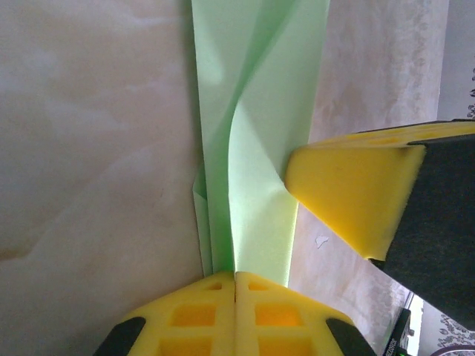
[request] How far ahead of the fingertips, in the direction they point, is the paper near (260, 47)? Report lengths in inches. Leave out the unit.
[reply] 1.2
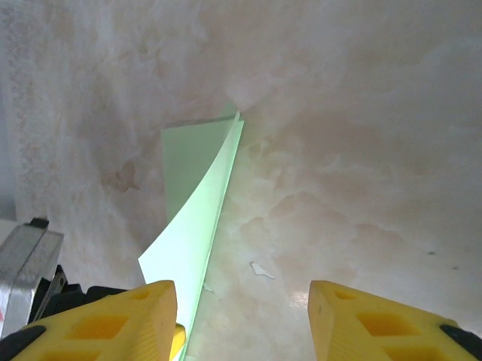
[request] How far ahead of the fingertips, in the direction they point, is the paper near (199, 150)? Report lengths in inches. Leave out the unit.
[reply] 4.6
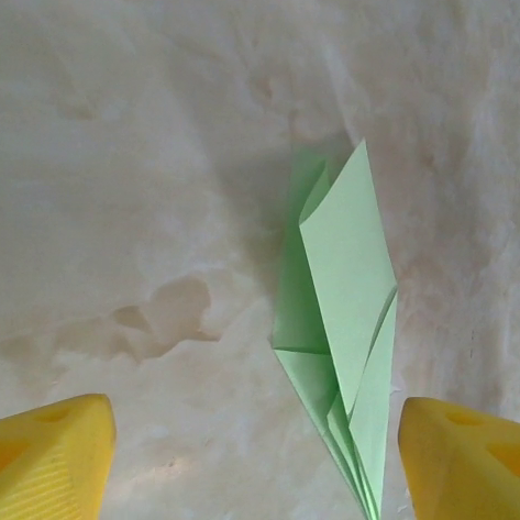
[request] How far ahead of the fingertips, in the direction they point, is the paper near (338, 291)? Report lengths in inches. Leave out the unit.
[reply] 3.8
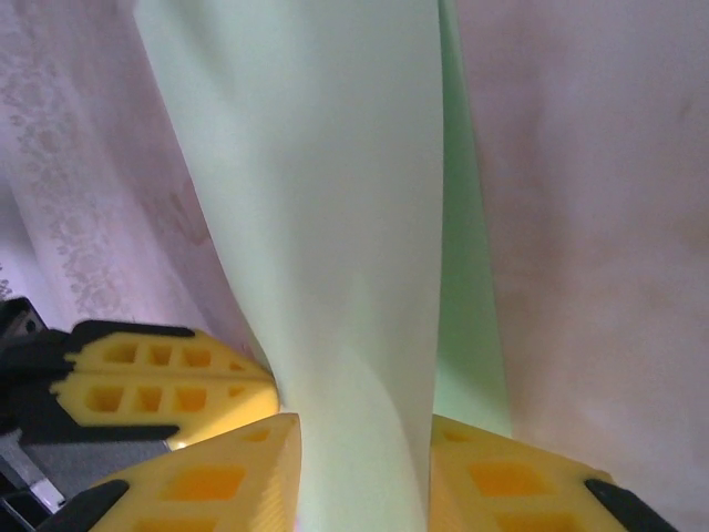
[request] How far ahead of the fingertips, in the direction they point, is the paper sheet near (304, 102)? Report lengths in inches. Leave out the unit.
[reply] 1.4
